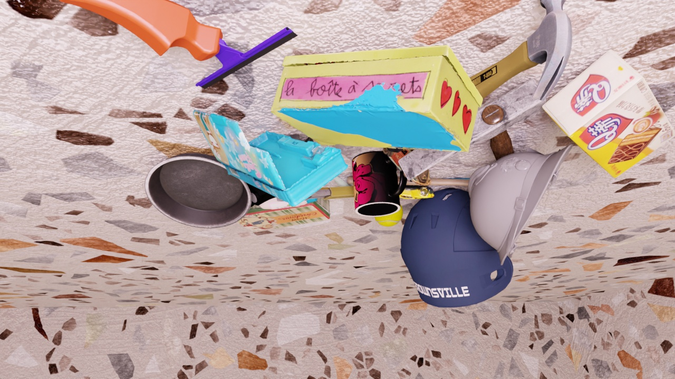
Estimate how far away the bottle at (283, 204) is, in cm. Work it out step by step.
Edge pixels: (260, 207), (331, 192)
True span ≈ 14.6 cm
Span in the image = √((331 − 260)² + (207 − 192)²) = 73 px
Focal length ≈ 480 px
Depth = focal length × true span ÷ span in the image = 480 × 14.6 ÷ 73 = 96.0 cm
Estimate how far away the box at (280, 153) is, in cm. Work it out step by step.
Edge pixels: (197, 123), (347, 166)
True span ≈ 21.2 cm
Span in the image = √((347 − 197)² + (166 − 123)²) = 156 px
Depth = focal length × true span ÷ span in the image = 480 × 21.2 ÷ 156 = 65.2 cm
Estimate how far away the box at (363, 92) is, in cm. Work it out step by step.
Edge pixels: (276, 90), (482, 100)
True span ≈ 24.3 cm
Span in the image = √((482 − 276)² + (100 − 90)²) = 206 px
Depth = focal length × true span ÷ span in the image = 480 × 24.3 ÷ 206 = 56.6 cm
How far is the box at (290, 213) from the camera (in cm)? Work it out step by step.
Edge pixels: (239, 221), (328, 209)
True span ≈ 20.1 cm
Span in the image = √((328 − 239)² + (221 − 209)²) = 90 px
Depth = focal length × true span ÷ span in the image = 480 × 20.1 ÷ 90 = 107.2 cm
